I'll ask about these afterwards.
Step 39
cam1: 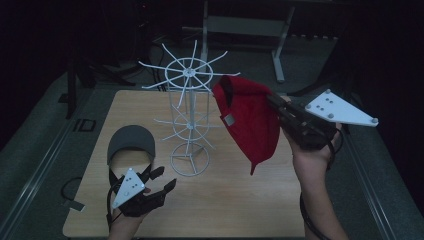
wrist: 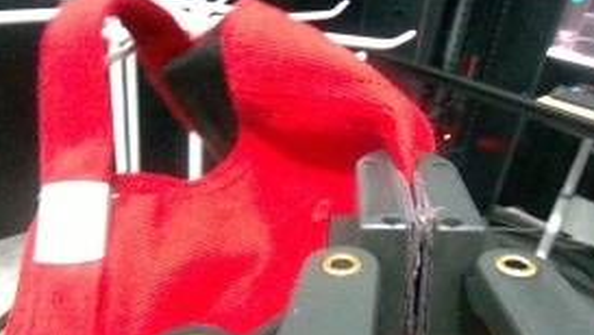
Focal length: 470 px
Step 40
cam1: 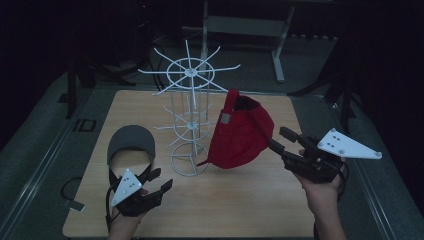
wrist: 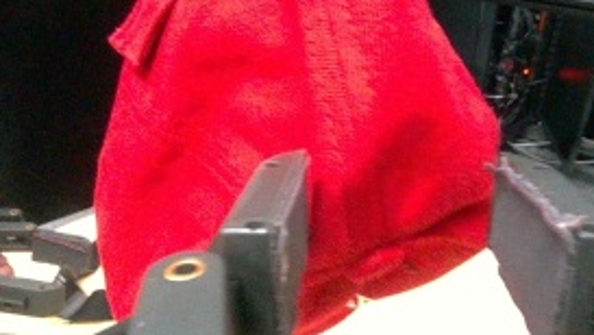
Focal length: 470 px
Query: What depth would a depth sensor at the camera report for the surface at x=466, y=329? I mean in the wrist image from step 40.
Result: 45.7 cm
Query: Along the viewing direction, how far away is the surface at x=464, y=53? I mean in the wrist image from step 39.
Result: 206.5 cm
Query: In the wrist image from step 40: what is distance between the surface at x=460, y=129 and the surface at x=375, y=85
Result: 2.5 cm
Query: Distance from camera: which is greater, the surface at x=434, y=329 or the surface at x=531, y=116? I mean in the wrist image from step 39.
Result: The surface at x=531, y=116
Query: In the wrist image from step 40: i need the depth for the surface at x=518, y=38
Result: 189.9 cm
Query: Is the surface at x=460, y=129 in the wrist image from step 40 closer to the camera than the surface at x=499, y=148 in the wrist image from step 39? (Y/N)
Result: Y
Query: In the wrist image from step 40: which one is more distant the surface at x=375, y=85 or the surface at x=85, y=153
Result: The surface at x=85, y=153
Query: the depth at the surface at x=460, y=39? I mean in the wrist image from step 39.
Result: 203.9 cm
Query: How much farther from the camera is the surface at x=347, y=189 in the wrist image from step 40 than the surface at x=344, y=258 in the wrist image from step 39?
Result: 3.8 cm
